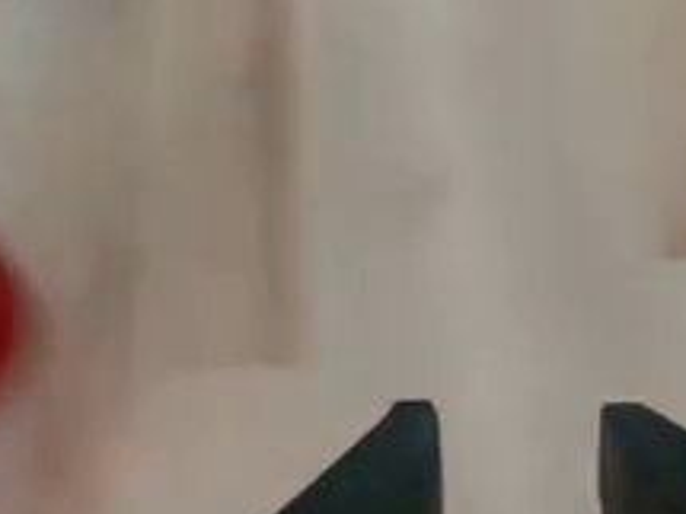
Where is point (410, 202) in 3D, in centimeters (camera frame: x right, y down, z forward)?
(1.8, -1.4, 26.4)

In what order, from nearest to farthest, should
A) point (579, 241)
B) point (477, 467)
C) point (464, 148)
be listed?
point (477, 467) → point (579, 241) → point (464, 148)

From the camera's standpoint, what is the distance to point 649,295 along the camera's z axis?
0.782 feet

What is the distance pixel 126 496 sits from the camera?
0.755 ft

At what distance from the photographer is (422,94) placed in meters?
0.28

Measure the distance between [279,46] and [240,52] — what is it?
11 mm

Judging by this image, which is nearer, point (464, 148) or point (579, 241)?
point (579, 241)

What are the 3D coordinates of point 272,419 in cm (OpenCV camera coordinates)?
(-1.5, 3.7, 23.5)

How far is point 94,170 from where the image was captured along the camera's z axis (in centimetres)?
28.5

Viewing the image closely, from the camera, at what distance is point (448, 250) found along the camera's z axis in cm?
25.4

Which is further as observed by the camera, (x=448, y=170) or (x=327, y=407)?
(x=448, y=170)

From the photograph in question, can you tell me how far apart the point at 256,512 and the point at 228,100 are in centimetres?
12.1

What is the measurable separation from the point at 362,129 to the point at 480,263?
5.4 cm

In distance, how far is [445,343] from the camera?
23.9 centimetres

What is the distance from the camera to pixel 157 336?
0.827ft

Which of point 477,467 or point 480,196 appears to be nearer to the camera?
point 477,467

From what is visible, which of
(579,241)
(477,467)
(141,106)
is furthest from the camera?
(141,106)

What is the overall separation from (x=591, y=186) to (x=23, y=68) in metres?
0.17

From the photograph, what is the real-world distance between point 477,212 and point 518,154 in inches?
0.83

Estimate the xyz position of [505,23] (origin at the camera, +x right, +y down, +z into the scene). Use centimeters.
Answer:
(4.7, -6.7, 29.4)

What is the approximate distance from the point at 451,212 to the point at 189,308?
69 mm

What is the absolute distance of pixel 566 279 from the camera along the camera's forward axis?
0.24 meters

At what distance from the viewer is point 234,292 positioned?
0.840 feet
